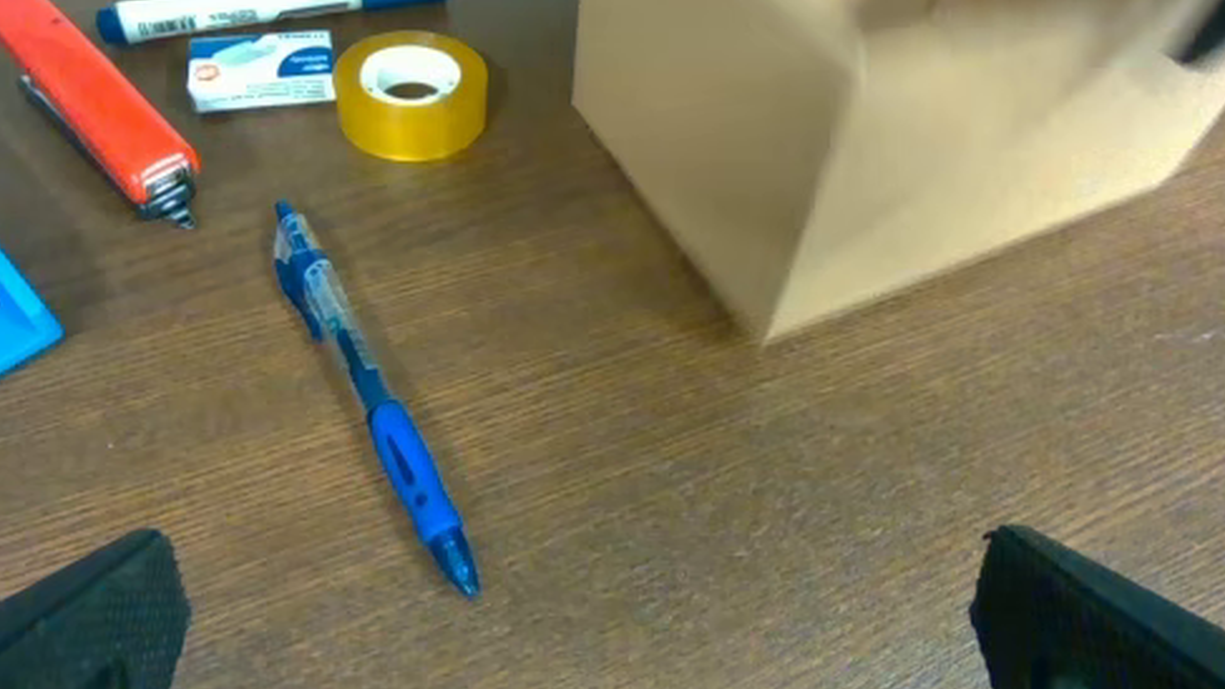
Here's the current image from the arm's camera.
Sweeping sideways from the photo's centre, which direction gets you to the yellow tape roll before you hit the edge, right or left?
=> Left.
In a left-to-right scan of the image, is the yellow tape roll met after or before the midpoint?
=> Before.
